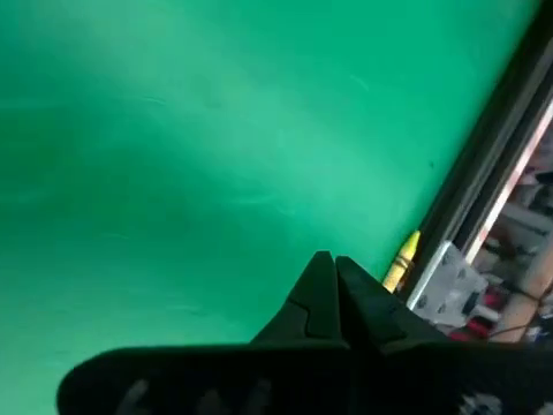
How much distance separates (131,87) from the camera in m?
0.103

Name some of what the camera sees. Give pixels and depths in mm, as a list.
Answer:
- yellow crayon (404, 256): 240 mm

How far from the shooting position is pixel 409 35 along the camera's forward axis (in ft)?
0.557

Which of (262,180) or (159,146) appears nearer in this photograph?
(159,146)

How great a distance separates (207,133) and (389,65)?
97mm

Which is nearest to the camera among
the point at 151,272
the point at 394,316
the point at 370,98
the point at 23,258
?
the point at 394,316

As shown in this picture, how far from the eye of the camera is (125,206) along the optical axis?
115mm

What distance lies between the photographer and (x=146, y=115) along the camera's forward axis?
0.109 m

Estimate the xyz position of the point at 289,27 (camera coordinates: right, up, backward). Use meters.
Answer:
(0.005, 0.061, -0.127)

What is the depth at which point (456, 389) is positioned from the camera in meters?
0.037

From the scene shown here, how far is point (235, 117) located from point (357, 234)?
0.107 meters

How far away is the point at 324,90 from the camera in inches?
5.85

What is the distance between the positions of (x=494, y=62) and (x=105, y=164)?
0.795 feet

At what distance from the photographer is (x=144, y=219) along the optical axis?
120 millimetres

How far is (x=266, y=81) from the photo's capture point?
130mm

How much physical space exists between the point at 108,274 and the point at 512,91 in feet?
0.899

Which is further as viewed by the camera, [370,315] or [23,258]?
[23,258]

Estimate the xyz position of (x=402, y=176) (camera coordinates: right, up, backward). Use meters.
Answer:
(0.073, 0.018, -0.213)
